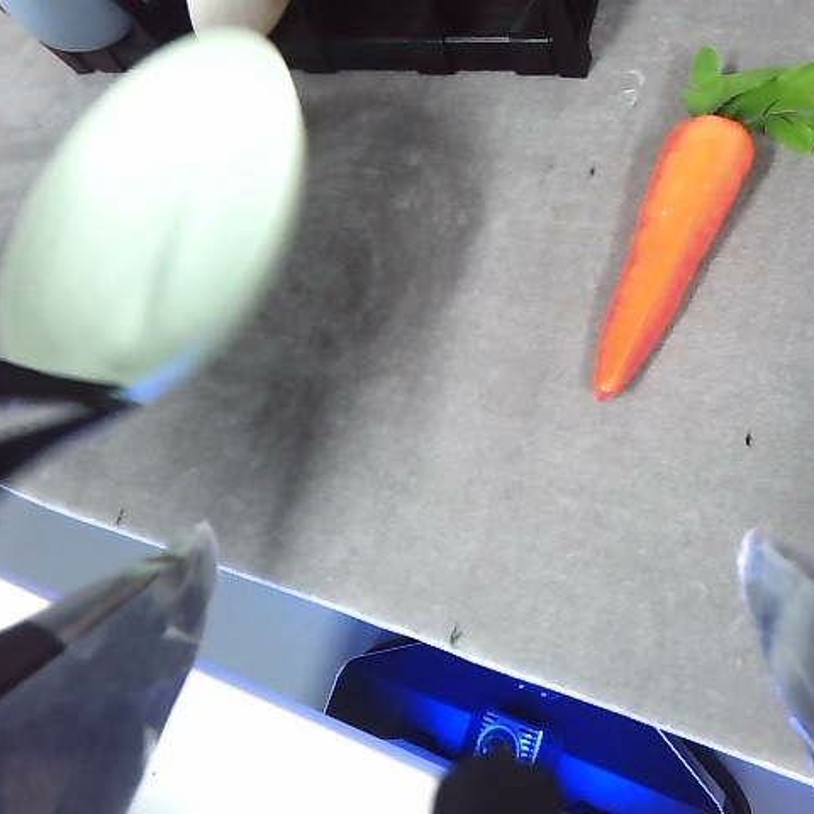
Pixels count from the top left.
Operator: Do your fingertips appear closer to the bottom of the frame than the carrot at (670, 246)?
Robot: yes
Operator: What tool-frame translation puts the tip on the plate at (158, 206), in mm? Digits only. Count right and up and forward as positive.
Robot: [-170, 24, 297]
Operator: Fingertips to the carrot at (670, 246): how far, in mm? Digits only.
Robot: 252
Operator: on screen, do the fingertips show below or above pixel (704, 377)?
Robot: below
